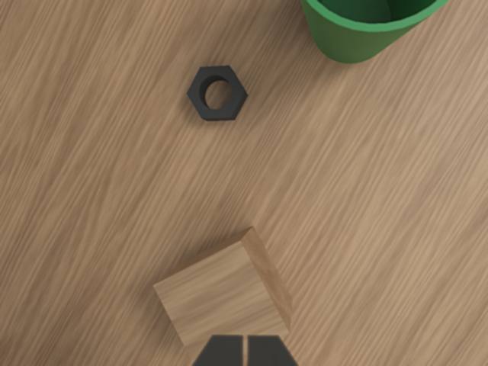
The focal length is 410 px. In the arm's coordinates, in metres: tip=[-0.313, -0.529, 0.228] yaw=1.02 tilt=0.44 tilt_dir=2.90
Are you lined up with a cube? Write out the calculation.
Cube: pixel (226, 293)
Where the gripper would land: (281, 239)
Offset right in the image ≈ -0.026 m
Offset up in the image ≈ -0.021 m
Image right, in the arm's axes = (cos(yaw), sin(yaw)) = (cos(1.02), sin(1.02)) = (0.523, 0.852)
Image up, in the arm's axes = (-sin(yaw), cos(yaw)) = (-0.852, 0.523)
Move = offset right × image right + offset up × image up = -0.026 × (0.523, 0.852) + (-0.021) × (-0.852, 0.523) = (0.004, -0.033) m
New position = tip + move = (-0.313, -0.529) + (0.004, -0.033) = (-0.309, -0.562) m
Length of the move = √(0.004² + (-0.033)²) = 0.033 m
Lined up (within 0.02 m)? 0.033 ≥ 0.02, so no
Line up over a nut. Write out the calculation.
Nut: pixel (203, 84)
Where the gripper would land: (281, 239)
Offset right in the image ≈ -0.048 m
Offset up in the image ≈ 0.099 m
Image right, in the arm's axes = (cos(yaw), sin(yaw)) = (cos(1.02), sin(1.02)) = (0.523, 0.852)
Image up, in the arm's axes = (-sin(yaw), cos(yaw)) = (-0.852, 0.523)
Move = offset right × image right + offset up × image up = -0.048 × (0.523, 0.852) + 0.099 × (-0.852, 0.523) = (-0.109, 0.011) m
New position = tip + move = (-0.313, -0.529) + (-0.109, 0.011) = (-0.422, -0.518) m
Length of the move = √((-0.109)² + 0.011²) = 0.110 m
Lined up already (within 0.02 m)? 0.110 ≥ 0.02, so no
